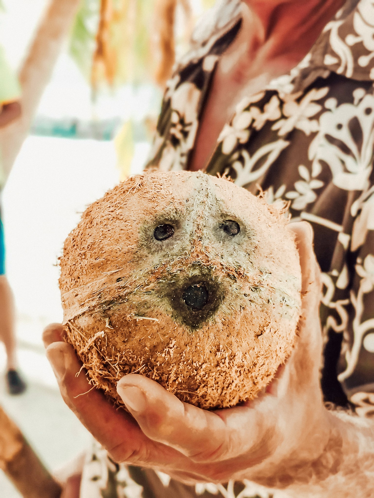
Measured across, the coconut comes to 4.5 inches.
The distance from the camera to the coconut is 8.9 inches.
